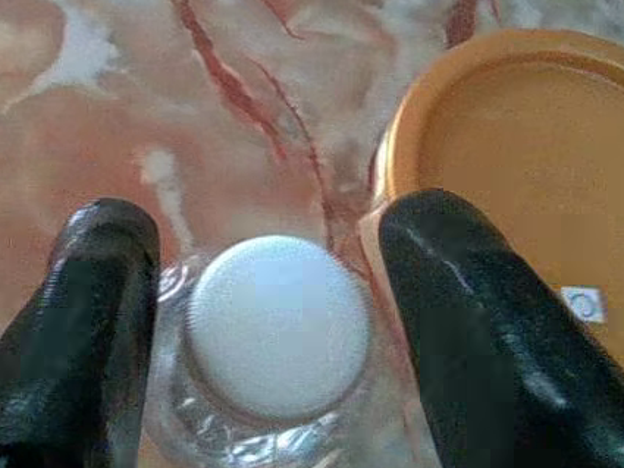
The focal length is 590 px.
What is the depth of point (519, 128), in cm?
21.1
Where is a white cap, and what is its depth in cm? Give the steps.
Pixel: (279, 314)
Opposite edges: (212, 262), (342, 392)
Span in the image = sqrt((342 - 212)**2 + (392 - 262)**2) = 184 px
Physical span ~ 2.7 cm
Depth = focal length * physical span / span in the image = 590 * 2.7 / 184 = 8.7 cm
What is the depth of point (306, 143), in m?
0.259
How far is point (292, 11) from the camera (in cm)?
28.7
